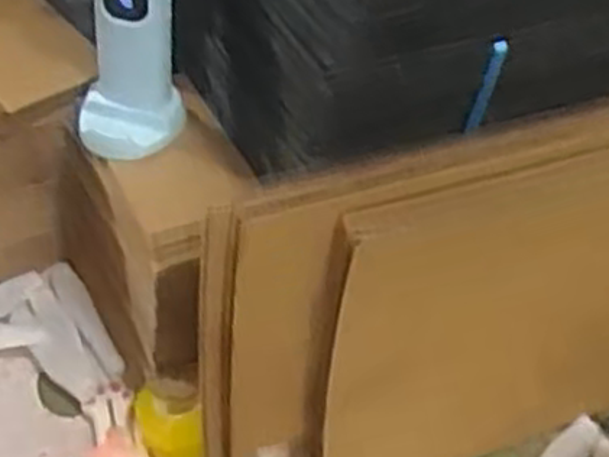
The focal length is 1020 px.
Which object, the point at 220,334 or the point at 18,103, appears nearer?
the point at 220,334

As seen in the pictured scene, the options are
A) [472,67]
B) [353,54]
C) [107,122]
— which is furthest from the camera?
[107,122]

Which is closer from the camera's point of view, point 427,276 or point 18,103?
point 427,276

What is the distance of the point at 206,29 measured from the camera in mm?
656

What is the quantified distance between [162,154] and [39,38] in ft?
0.40

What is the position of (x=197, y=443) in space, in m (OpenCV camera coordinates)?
(-0.068, 0.135, 0.639)

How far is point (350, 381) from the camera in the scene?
61.6 cm

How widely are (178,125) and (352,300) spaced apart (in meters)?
0.18

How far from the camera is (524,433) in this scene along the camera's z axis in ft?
2.29

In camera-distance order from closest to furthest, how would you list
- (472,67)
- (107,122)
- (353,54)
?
(353,54) → (472,67) → (107,122)

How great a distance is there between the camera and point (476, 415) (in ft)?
2.14

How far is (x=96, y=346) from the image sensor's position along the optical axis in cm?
72.4

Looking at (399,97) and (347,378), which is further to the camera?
(347,378)

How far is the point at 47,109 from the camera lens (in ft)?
2.19

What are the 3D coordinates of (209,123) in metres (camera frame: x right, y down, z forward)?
(-0.064, -0.069, 0.678)

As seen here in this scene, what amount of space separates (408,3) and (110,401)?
0.35 metres

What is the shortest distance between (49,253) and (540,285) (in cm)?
35.3

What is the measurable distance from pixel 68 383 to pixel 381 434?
21.7cm

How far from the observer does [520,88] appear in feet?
2.00

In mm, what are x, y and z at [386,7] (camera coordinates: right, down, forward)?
(38, -103, 485)

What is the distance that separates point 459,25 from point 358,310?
0.549 feet

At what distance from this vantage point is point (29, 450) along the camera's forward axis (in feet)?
2.20

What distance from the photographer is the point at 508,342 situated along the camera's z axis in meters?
0.64
